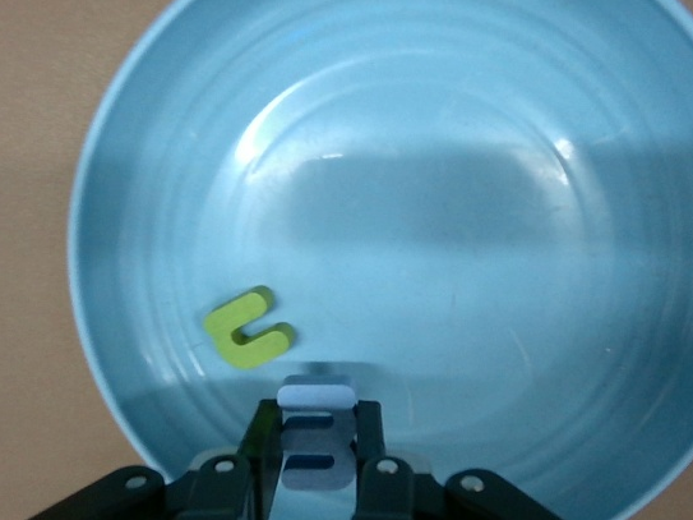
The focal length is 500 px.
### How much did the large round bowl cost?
I can't tell the bowl's price from a photo.

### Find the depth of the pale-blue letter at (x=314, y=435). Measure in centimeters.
15.0

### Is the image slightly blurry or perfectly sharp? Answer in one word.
Blurry

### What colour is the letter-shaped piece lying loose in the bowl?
Lime green

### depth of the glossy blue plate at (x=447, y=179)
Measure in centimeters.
15.5

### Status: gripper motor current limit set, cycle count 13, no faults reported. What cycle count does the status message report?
The status message reports a cycle count of 13.

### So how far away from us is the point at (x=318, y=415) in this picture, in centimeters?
15.5

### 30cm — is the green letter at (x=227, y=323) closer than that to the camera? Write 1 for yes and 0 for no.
1

